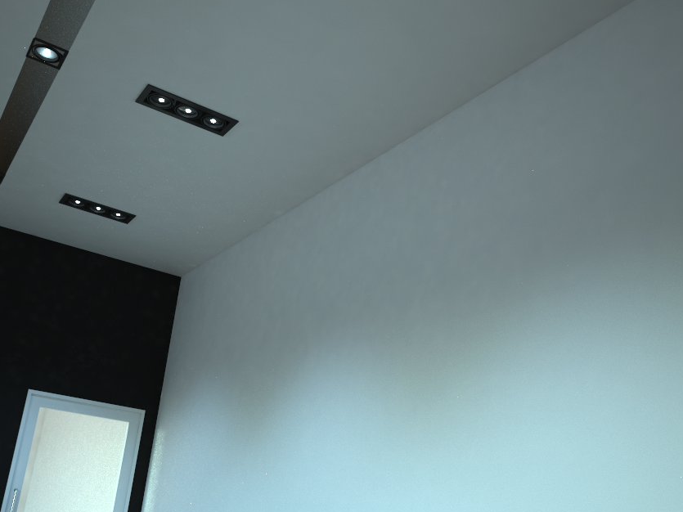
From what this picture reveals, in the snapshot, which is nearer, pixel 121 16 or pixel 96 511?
pixel 121 16

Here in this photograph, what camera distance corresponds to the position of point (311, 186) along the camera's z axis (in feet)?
18.9

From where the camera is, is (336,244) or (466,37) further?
(336,244)

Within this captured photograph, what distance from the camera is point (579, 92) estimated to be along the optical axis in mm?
3750

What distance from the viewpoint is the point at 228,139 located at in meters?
5.19

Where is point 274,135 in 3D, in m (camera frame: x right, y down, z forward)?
(-0.47, -0.84, 5.09)

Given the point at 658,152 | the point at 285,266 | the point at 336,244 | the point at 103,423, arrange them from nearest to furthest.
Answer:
1. the point at 658,152
2. the point at 336,244
3. the point at 285,266
4. the point at 103,423

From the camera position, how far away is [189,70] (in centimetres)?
446

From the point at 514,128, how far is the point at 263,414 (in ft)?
9.53

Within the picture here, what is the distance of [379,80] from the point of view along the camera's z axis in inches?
173

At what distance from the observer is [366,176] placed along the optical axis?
531 centimetres

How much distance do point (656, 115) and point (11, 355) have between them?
6073 mm

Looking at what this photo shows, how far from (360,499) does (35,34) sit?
3.35 m

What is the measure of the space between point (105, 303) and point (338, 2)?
487 cm

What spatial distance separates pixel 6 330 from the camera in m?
6.96

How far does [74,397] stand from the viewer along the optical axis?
23.4 ft

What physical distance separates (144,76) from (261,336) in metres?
2.37

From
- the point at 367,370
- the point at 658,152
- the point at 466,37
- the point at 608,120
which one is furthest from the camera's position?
the point at 367,370

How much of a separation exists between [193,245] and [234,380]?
5.38ft

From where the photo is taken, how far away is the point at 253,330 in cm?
617

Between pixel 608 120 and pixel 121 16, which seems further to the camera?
pixel 121 16

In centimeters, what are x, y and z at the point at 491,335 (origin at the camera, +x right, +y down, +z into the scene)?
(77, 41, 376)

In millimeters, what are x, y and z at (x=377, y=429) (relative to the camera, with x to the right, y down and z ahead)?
(217, 1049, 4326)
